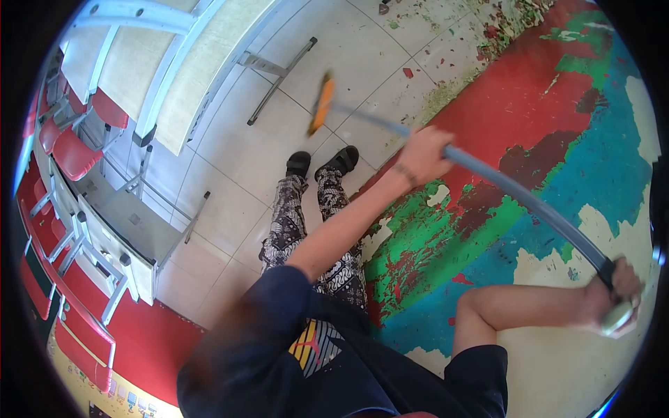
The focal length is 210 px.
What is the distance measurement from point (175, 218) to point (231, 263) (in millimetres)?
604

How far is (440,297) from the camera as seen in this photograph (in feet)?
1.542

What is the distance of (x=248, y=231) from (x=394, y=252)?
42.95 inches

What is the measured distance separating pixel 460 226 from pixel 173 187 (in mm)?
1670

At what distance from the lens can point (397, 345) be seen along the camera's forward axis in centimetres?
46.7

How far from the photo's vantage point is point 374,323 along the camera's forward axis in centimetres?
58.3

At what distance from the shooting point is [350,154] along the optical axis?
1.113m

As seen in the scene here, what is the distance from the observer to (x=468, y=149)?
679 mm

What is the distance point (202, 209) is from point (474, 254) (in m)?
1.531

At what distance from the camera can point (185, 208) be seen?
1.241 meters

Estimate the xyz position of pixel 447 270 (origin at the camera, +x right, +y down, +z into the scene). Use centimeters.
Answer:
(28.1, 16.2, 49.9)

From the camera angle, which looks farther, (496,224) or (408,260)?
(408,260)

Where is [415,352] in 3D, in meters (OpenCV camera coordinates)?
(0.180, 0.349, 0.412)

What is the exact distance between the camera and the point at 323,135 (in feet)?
3.496

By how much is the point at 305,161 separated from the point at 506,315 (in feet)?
3.530

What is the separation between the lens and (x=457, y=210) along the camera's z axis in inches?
23.17

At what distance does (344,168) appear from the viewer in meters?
1.133

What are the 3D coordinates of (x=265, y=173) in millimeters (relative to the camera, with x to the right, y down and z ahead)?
(-440, -207, 1170)

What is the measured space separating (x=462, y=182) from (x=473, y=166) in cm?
41.5

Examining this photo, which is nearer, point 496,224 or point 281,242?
point 496,224
